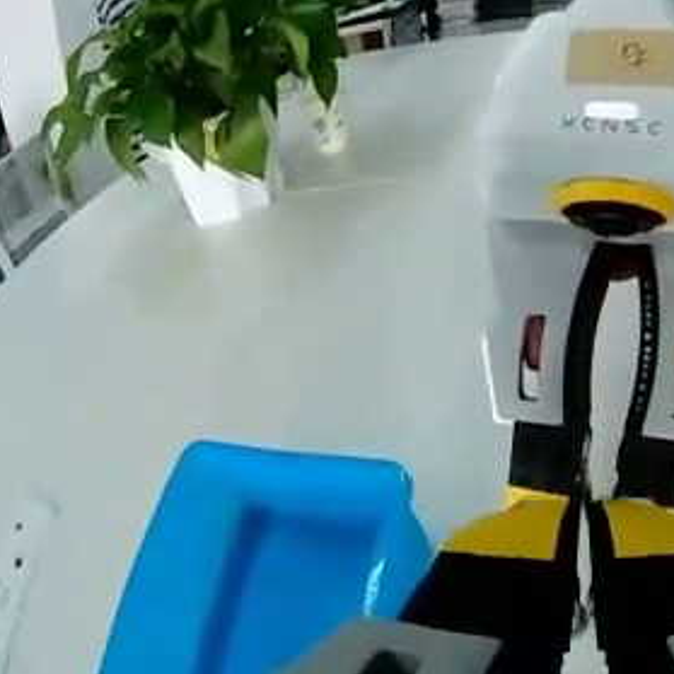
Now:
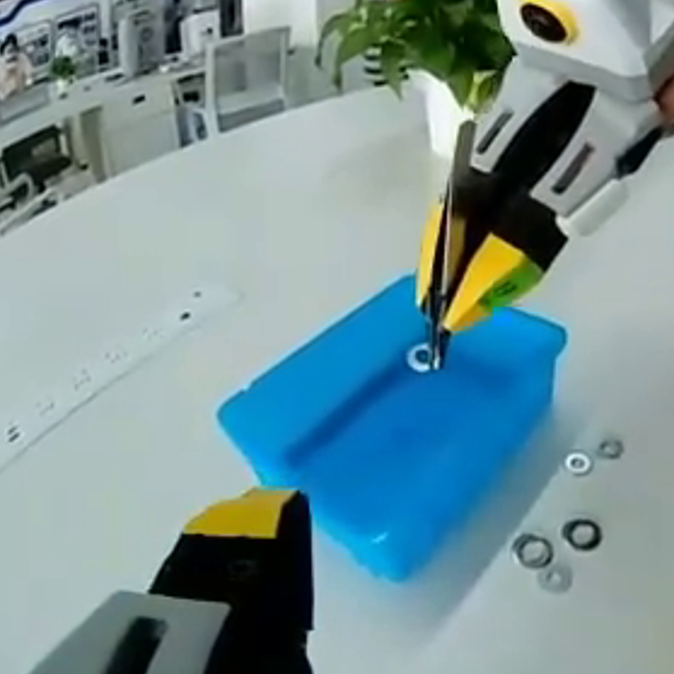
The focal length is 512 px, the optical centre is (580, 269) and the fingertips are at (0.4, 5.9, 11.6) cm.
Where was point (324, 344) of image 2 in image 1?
[150, 559]
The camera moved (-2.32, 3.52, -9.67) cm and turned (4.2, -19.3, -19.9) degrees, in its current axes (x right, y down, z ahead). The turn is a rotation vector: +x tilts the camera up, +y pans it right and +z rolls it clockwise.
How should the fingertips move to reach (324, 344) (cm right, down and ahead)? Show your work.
Same point in image 1: (150, 559)
Lens distortion: too large to triangulate
Depth by eye ~ 26.6 cm
Right of the camera ~ -14.7 cm
Down from the camera ~ 4.3 cm
From the fingertips = (right, down, depth) - fingertips = (-14.7, 4.3, 26.6) - (0.4, 5.9, 11.6) = (-15.1, -1.6, 15.0) cm
Is that point where the fingertips would close? no
